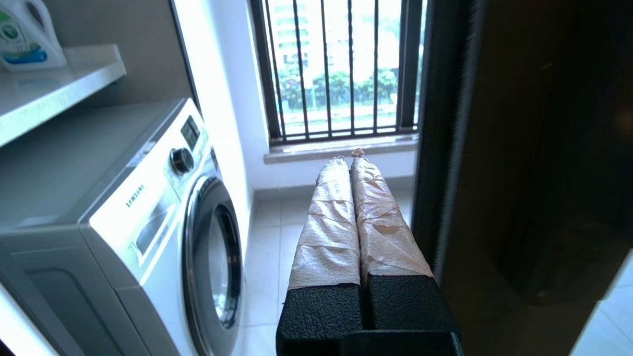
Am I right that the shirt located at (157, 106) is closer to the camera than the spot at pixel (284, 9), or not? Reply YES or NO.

Not in the image.

Point to the white front-loading washing machine.

(157, 218)

Give the pixel coordinates of a pale shelf.

(41, 93)

does the camera sit more than 100 cm from the spot at pixel (246, 116)
Reply YES or NO.

YES.

